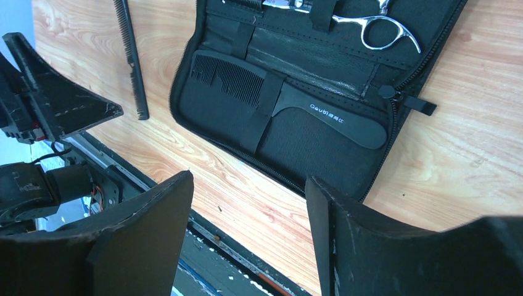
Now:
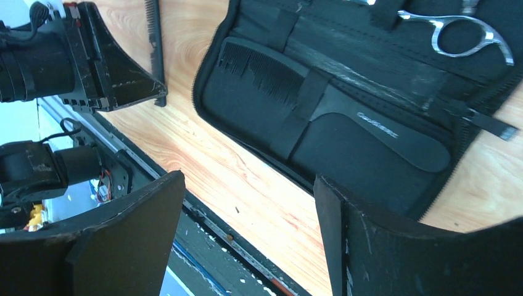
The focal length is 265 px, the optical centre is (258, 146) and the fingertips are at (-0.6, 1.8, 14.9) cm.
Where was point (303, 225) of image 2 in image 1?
[278, 215]
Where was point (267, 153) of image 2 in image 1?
[240, 150]
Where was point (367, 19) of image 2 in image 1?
[309, 25]
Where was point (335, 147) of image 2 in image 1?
[295, 137]
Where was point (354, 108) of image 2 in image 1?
[307, 101]
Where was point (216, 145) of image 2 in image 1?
[196, 149]
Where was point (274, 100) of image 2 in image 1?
[241, 102]
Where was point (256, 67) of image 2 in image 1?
[223, 74]
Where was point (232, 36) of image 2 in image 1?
[200, 49]
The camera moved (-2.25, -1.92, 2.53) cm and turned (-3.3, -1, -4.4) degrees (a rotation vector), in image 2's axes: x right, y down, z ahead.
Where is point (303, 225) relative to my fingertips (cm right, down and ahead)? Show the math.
Match in image 1: (278, 215)
Lens distortion: small
Corrected for the turn = (278, 215) rotated by (3.3, 1, 4.4) degrees = (278, 201)
Disparity in x = 278 − 303 = -25 px
Pixels from centre = 278 − 258 = 20 px
Depth = (focal length × move right − pixels from centre × move ahead) / disparity = (265 × (-2.25) − 20 × 2.53) / (-25) = (-596.25 − 50.6) / (-25) = -646.85 / (-25) = 25.9 cm
Right of the camera = (x − centre x) × depth / focal length = (303 − 258) × 25.9 / 265 = 4.4 cm
Down from the camera = (y − centre y) × depth / focal length = (225 − 146) × 25.9 / 265 = 7.7 cm
From the fingertips = (right, down, depth) − fingertips = (4.4, 7.7, 25.9) − (-0.6, 1.8, 14.9) = (5.0, 5.9, 11.0) cm
Is that point where the fingertips would close? no
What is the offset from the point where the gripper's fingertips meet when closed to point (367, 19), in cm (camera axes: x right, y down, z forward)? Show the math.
Match in image 1: (309, 25)
Lens distortion: small
Corrected for the turn = (309, 25) rotated by (3.3, 1, 4.4) degrees = (325, 10)
Disparity in x = 325 − 367 = -42 px
Pixels from centre = 325 − 258 = 67 px
Depth = (focal length × move right − pixels from centre × move ahead) / disparity = (265 × (-2.25) − 67 × 2.53) / (-42) = (-596.25 − 169.51) / (-42) = -765.76 / (-42) = 18.2 cm
Right of the camera = (x − centre x) × depth / focal length = (367 − 258) × 18.2 / 265 = 7.5 cm
Down from the camera = (y − centre y) × depth / focal length = (19 − 146) × 18.2 / 265 = -8.7 cm
From the fingertips = (right, down, depth) − fingertips = (7.5, -8.7, 18.2) − (-0.6, 1.8, 14.9) = (8.1, -10.5, 3.3) cm
Is that point where the fingertips would close? no
